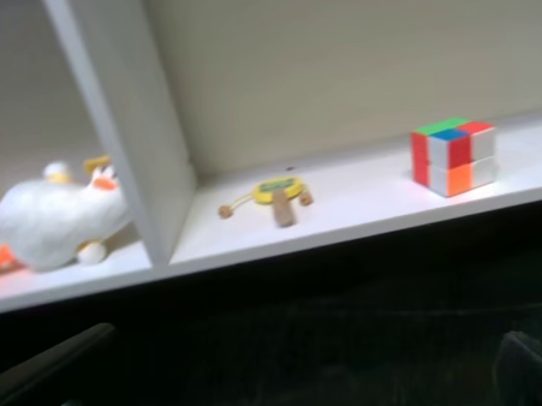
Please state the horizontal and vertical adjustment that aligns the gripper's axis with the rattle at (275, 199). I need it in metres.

Left 0.035 m / down 0.084 m

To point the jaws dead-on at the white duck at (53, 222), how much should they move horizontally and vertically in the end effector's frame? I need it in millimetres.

Left 209 mm / down 81 mm

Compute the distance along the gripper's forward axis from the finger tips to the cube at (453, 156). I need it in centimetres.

22.0 cm

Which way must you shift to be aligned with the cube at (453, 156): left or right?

Right

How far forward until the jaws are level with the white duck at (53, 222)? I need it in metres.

0.195 m

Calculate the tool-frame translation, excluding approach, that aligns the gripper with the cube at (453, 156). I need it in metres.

Right 0.108 m / down 0.032 m

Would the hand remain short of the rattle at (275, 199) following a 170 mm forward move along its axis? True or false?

True

